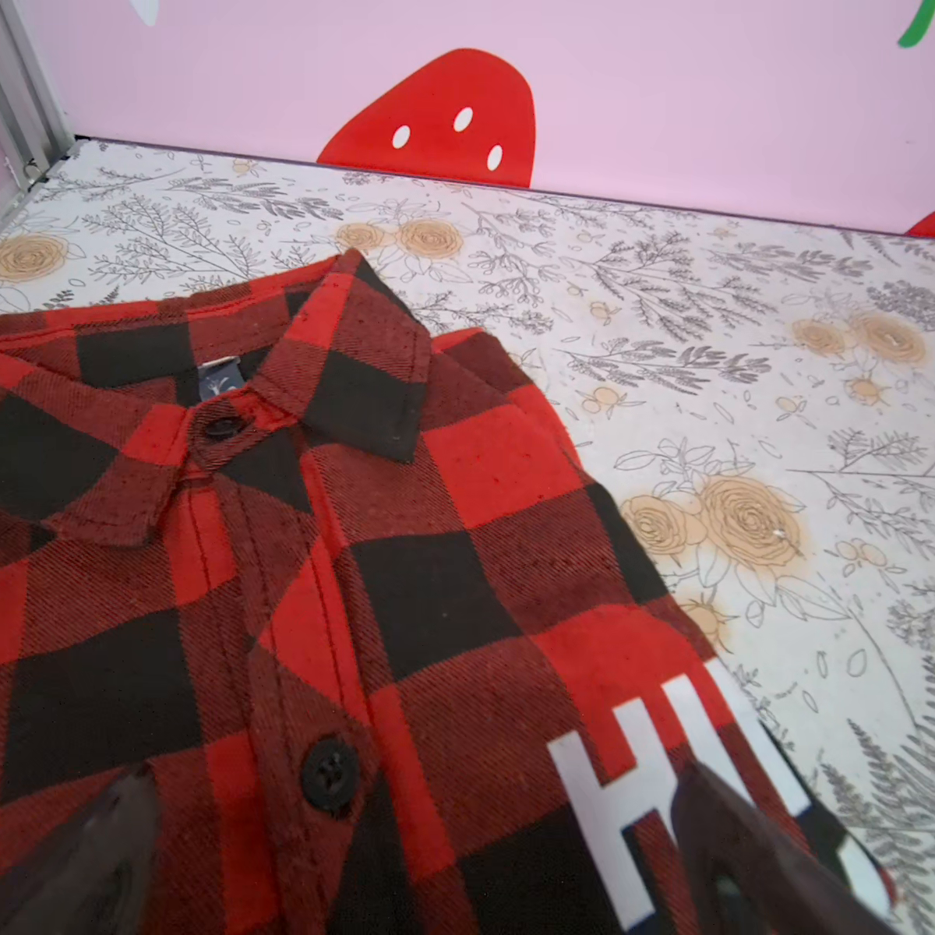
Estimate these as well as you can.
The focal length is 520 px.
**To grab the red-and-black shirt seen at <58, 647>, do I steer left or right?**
left

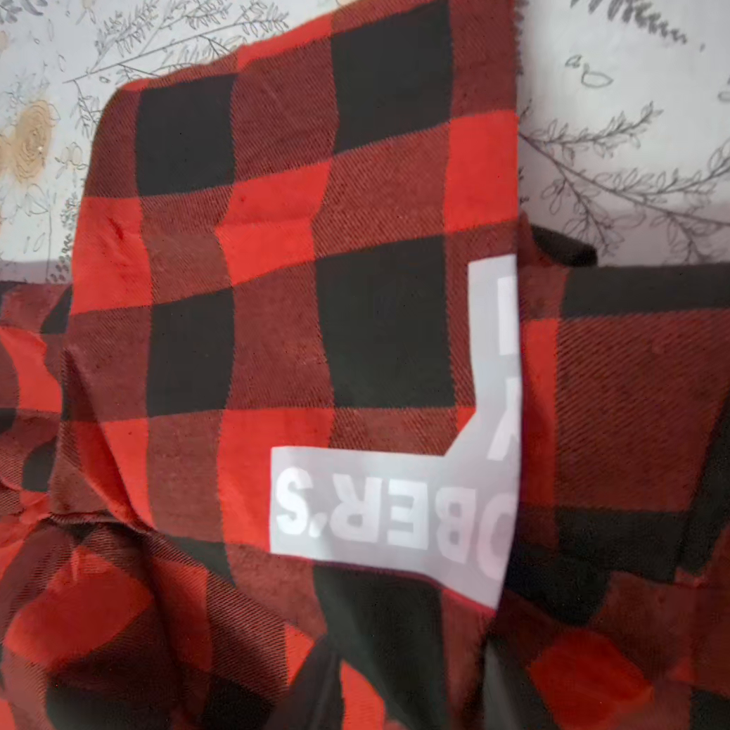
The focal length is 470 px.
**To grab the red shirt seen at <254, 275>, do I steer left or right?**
left

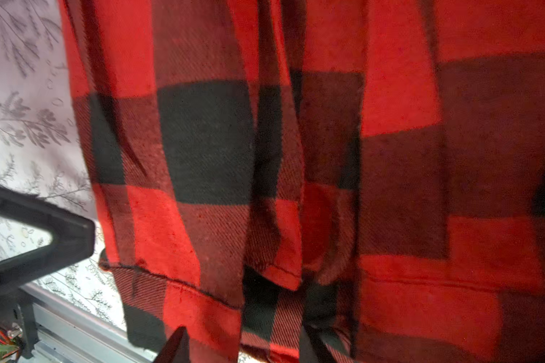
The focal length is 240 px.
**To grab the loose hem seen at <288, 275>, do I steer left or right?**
right

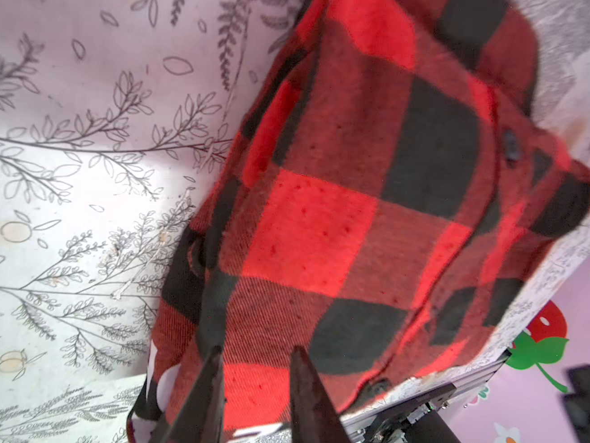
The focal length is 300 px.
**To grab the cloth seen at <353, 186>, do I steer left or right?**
right

